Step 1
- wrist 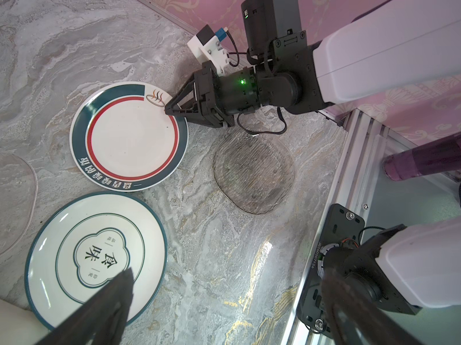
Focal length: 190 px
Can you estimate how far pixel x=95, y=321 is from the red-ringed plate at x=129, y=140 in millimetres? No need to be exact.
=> ~306 mm
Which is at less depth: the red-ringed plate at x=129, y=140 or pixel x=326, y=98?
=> Pixel x=326, y=98
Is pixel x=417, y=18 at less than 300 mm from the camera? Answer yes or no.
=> Yes
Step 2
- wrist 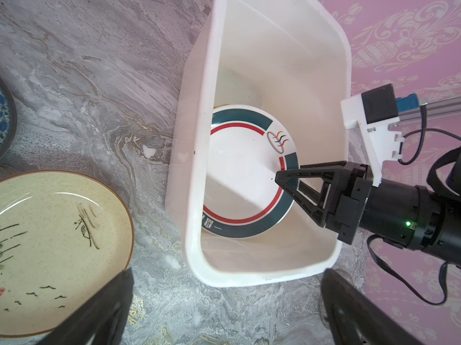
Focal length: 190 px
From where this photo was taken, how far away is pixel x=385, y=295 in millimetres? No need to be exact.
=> ~645 mm
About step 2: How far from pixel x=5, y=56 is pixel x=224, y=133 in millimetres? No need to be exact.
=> ~284 mm
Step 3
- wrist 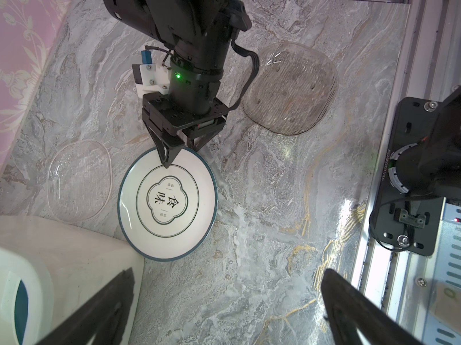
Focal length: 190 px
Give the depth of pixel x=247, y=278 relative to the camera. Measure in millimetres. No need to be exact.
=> ~300 mm
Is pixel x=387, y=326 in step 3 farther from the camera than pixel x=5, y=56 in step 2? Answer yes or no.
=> No
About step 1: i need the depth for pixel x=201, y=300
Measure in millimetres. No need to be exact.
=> ~302 mm
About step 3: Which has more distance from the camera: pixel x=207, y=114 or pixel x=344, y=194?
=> Pixel x=344, y=194
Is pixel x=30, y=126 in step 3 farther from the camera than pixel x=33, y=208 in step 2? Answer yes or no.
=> Yes
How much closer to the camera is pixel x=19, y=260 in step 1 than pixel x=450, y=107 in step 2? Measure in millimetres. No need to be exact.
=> 319 mm
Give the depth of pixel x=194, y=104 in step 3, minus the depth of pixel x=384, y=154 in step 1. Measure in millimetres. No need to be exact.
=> -200 mm
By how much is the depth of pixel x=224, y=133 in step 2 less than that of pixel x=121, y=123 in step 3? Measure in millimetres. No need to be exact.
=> 106 mm
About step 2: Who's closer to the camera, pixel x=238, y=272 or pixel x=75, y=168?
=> Pixel x=238, y=272
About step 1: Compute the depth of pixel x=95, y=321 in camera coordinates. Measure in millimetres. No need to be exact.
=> ~69 mm
